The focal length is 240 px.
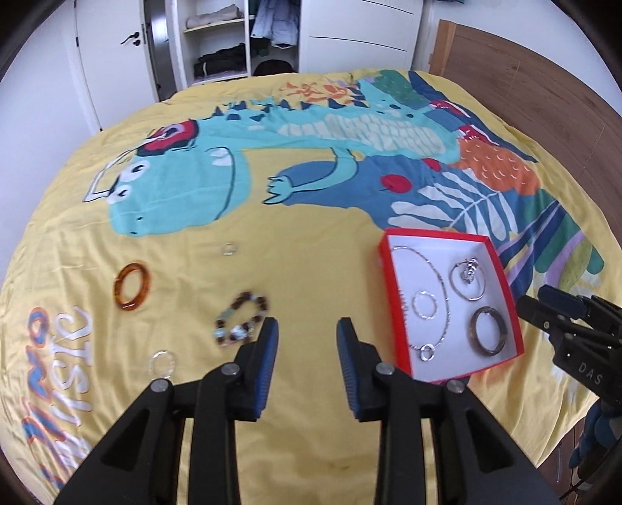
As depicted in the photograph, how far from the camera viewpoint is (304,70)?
104.7 cm

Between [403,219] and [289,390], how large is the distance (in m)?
0.305

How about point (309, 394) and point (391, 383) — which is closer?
point (391, 383)

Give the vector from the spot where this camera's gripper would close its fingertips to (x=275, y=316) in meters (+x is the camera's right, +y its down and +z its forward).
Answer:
(-0.039, 0.032, 0.152)

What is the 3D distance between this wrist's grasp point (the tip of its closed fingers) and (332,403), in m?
0.156

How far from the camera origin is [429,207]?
382 millimetres

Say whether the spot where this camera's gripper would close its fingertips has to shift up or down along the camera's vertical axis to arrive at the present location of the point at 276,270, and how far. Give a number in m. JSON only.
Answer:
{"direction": "up", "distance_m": 0.023}

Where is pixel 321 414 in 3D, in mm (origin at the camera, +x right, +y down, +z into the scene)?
(14, 165, 220)

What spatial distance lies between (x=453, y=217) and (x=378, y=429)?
1.212 ft

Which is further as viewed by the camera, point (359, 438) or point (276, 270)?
point (276, 270)

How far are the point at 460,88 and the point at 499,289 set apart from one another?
853mm

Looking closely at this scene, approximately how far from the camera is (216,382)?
0.068m

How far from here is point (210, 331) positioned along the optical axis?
0.266 metres

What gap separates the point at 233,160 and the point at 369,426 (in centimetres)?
50.3

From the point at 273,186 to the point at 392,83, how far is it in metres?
0.766

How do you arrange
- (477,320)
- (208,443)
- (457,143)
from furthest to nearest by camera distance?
(457,143) > (477,320) > (208,443)

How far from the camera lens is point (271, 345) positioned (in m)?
0.099

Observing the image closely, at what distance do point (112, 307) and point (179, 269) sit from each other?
5.26 inches

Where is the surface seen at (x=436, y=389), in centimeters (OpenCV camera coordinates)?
(4.7, 4.7, 6.9)

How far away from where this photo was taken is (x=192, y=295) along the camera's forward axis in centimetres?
28.9

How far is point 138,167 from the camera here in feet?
1.459

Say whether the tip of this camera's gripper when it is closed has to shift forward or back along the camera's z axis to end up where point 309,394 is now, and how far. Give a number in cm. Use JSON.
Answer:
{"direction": "forward", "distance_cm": 10.2}

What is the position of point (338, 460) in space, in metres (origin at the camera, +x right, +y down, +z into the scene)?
(0.032, 0.213, 0.188)

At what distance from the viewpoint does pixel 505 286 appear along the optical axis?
27.5cm

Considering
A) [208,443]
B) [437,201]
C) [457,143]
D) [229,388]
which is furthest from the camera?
[457,143]

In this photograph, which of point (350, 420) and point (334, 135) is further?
point (334, 135)

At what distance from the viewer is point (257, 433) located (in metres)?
0.204
